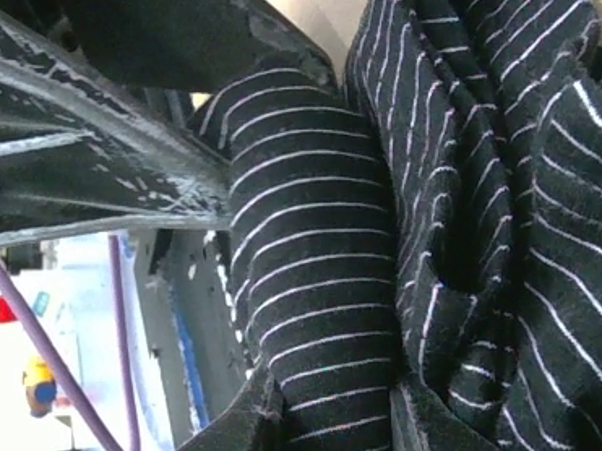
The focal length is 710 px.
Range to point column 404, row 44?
Approximately 12.2 cm.
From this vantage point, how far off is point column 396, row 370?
I'd estimate 11.7 cm.
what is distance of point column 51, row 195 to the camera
I'd say 16.2 cm.
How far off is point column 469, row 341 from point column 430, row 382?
The distance is about 0.9 cm.
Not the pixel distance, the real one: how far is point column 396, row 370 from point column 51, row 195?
Roughly 9.0 cm in a straight line.
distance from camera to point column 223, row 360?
Estimated at 28.2 cm.
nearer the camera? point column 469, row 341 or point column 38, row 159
Point column 469, row 341.
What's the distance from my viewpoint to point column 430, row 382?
It's roughly 10.7 cm from the lens.
